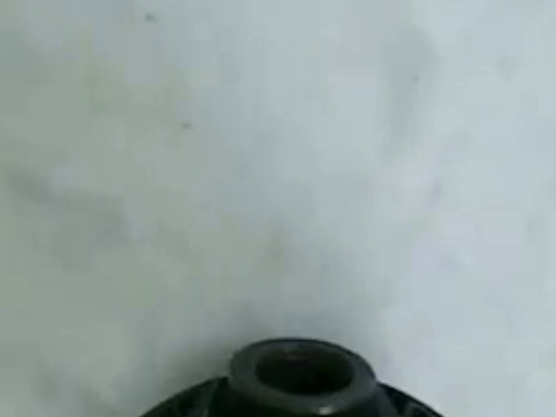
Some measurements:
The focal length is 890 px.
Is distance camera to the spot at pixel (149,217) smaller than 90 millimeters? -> no
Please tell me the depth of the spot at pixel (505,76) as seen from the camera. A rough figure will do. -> 124 millimeters
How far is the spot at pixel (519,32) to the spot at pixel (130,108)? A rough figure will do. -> 53 millimeters
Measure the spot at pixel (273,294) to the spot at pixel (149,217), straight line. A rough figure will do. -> 20 millimeters
